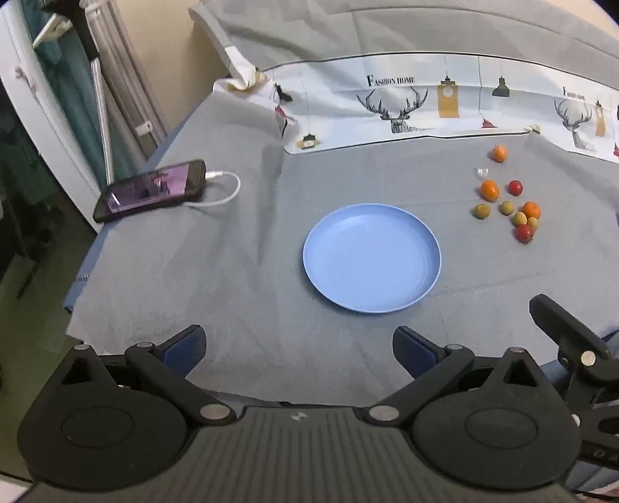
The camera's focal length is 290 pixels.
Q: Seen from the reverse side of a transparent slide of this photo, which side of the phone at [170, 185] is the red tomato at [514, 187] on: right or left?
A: left
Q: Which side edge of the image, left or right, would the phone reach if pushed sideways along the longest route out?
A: right
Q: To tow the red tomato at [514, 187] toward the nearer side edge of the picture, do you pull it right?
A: yes
